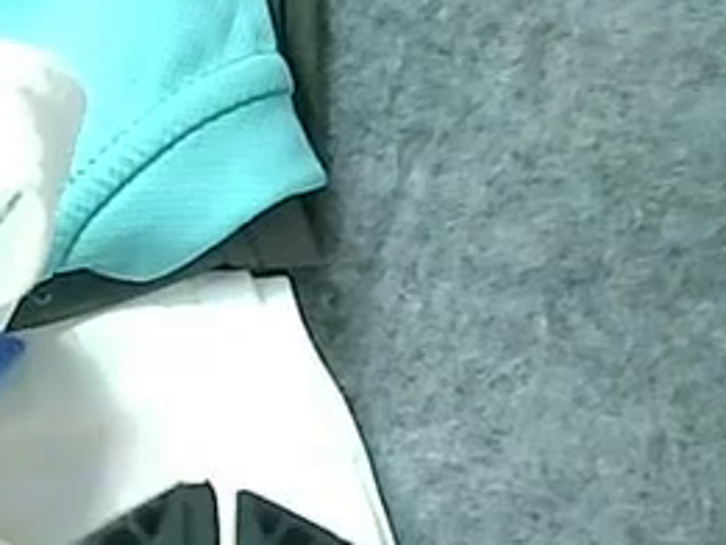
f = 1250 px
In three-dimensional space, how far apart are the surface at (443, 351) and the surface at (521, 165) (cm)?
4.3 cm
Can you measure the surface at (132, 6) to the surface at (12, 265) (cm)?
10.9 cm
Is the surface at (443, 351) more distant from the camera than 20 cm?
yes
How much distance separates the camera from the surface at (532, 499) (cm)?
26.5 cm
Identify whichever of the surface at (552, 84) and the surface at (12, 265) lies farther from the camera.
the surface at (552, 84)
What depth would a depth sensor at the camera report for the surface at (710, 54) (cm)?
26.8 cm
